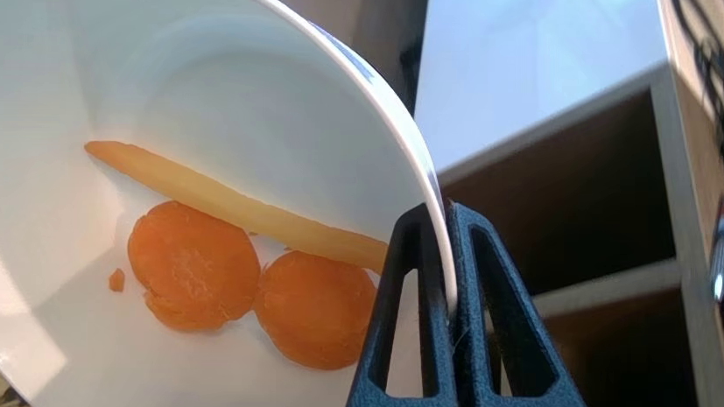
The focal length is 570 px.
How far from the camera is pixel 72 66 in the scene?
0.16 meters

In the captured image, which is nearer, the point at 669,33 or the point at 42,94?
the point at 42,94

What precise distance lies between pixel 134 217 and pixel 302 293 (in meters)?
0.07

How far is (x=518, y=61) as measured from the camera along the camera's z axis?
63.9cm

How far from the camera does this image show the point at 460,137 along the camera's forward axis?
2.154ft

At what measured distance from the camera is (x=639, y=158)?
0.51m

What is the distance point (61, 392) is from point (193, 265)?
0.05m

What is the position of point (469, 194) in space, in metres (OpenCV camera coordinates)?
(0.120, -0.009, 0.626)

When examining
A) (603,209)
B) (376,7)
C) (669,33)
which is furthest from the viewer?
(376,7)

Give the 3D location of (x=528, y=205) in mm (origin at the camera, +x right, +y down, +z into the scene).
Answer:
(183, 3, 614)

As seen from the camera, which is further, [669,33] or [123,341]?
[669,33]

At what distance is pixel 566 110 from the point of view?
20.77 inches

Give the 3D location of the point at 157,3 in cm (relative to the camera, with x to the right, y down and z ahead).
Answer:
(-4.9, -4.8, 14.3)

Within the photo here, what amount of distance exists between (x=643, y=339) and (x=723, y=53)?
317mm

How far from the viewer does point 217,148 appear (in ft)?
0.59

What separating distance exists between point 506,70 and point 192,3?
0.56 m

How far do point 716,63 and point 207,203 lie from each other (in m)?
0.52

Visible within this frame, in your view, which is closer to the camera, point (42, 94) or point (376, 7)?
point (42, 94)

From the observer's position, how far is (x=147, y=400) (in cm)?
18.2

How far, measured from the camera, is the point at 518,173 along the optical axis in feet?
1.91

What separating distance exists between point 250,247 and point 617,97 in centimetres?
39.3

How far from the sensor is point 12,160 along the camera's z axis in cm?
17.2

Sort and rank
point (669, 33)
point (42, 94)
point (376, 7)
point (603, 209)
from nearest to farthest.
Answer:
point (42, 94) → point (669, 33) → point (603, 209) → point (376, 7)
